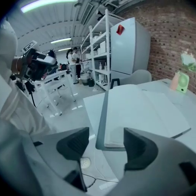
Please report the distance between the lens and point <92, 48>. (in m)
1.554m
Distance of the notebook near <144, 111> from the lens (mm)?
110mm
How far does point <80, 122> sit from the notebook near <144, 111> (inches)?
43.6in
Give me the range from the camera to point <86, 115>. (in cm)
116.4cm
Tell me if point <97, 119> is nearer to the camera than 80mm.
No
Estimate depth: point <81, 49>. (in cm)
276.0cm
